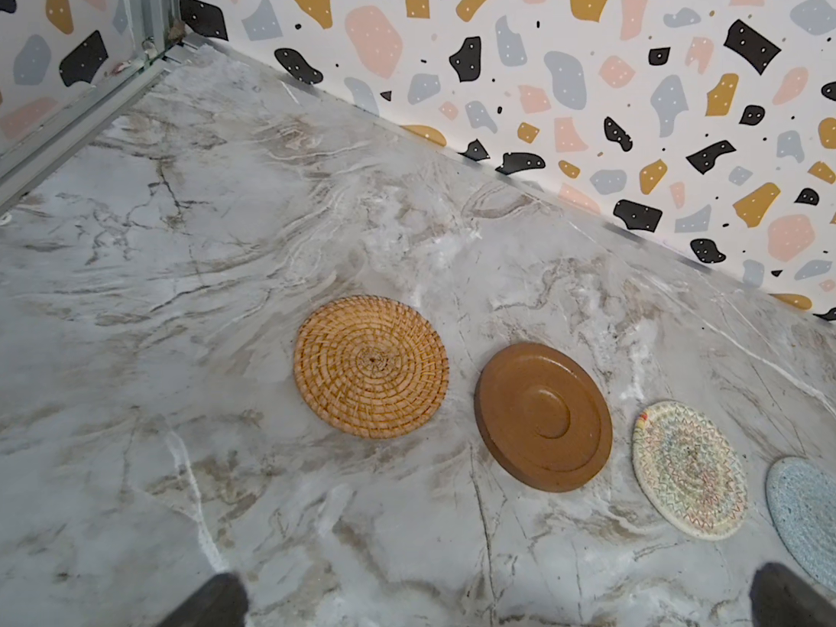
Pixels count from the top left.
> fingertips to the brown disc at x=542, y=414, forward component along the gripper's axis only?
Around 24.9 cm to go.
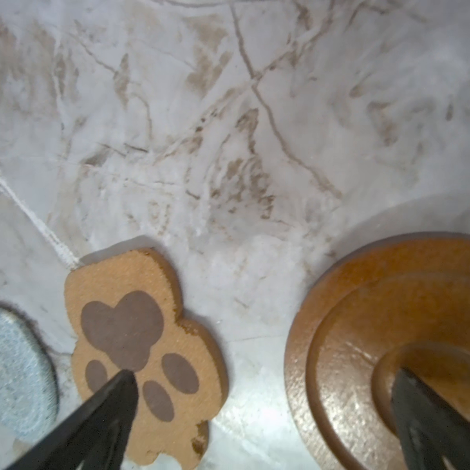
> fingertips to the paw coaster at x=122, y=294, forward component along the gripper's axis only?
Around 5.7 cm to go.
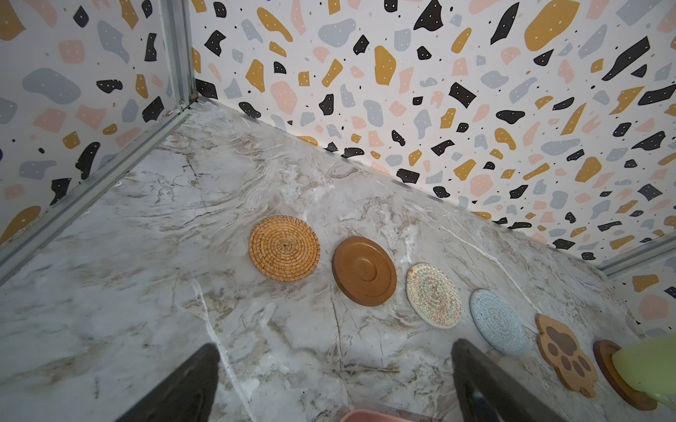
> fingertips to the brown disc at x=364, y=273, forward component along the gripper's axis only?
Around 24.2 cm to go.
